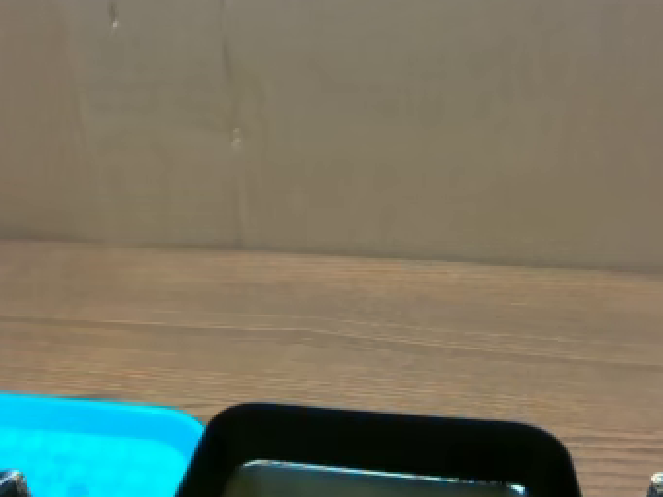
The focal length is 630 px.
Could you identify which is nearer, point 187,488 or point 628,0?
point 187,488

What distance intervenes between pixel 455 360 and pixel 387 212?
0.200 meters

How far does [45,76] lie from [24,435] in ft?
1.219

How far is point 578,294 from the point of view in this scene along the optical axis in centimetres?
57.0

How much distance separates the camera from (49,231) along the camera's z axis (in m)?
0.681

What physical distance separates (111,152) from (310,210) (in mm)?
207

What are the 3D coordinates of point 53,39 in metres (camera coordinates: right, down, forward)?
(-0.260, -0.195, 0.596)

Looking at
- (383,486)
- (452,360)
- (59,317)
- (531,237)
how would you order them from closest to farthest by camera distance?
(383,486) < (452,360) < (59,317) < (531,237)

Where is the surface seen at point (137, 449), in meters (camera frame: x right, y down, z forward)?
(-0.117, 0.121, 0.374)

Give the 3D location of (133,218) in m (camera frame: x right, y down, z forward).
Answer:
(-0.207, -0.031, 0.662)

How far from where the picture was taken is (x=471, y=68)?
0.562 meters

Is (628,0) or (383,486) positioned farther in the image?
(628,0)

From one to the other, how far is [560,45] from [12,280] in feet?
1.762

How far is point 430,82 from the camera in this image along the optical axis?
571mm

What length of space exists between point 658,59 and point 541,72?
0.316 feet

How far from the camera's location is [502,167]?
1.949ft

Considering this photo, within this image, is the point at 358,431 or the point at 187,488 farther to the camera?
the point at 358,431

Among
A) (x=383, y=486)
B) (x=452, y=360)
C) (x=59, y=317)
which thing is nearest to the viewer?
(x=383, y=486)

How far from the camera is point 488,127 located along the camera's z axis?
1.905 ft

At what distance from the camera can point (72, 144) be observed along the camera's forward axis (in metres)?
0.636

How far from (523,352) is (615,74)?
0.260 m

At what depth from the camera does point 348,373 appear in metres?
0.453

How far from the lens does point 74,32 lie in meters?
0.591
